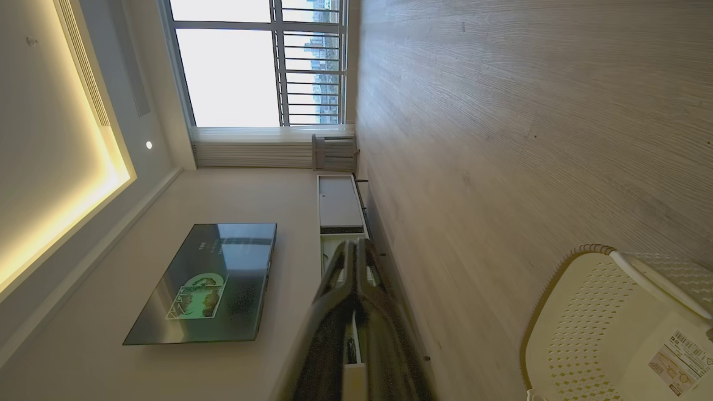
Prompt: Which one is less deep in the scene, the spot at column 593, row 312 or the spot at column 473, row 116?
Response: spot at column 593, row 312

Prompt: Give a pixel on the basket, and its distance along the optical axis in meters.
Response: column 629, row 340, 0.46 meters

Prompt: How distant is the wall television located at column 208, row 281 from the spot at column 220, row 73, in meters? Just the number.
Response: 3.10

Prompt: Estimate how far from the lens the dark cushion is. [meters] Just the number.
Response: no dark cushion in view

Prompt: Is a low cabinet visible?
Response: yes

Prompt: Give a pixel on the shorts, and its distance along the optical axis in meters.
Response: not in frame

